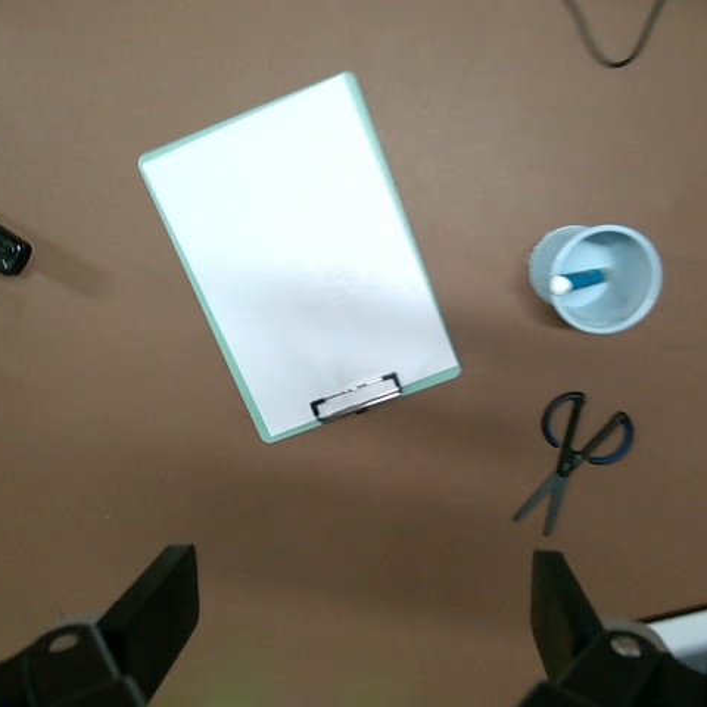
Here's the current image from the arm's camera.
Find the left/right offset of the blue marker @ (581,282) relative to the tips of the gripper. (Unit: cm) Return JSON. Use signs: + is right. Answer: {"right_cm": 16.2}
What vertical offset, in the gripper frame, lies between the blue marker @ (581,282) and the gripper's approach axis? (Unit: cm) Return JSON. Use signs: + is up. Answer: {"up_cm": 8.5}
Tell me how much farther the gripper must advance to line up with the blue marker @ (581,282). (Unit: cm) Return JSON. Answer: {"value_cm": 33.3}
